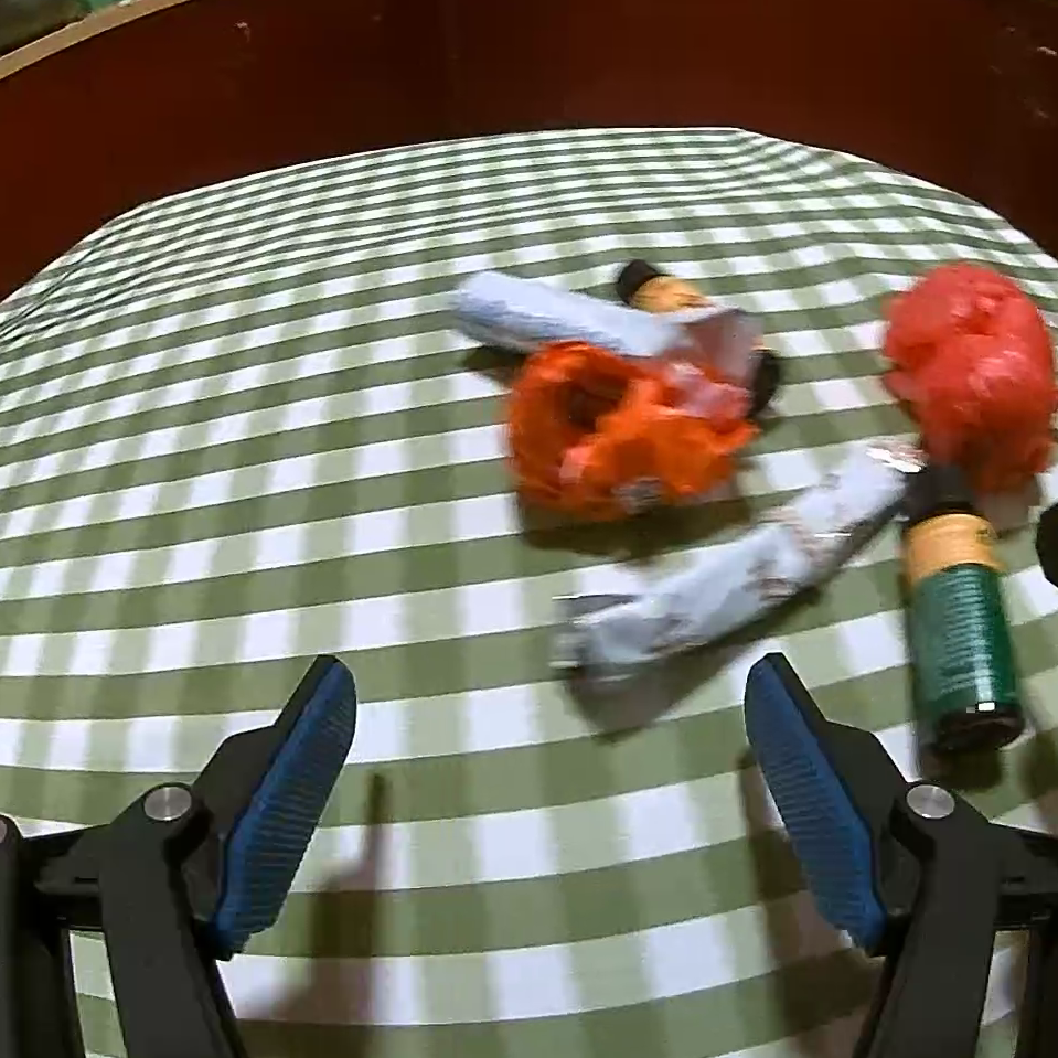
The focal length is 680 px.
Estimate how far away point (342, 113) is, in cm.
138.7
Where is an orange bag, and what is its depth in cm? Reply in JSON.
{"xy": [609, 437], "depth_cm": 15.9}
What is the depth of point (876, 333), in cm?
22.8
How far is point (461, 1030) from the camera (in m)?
0.096
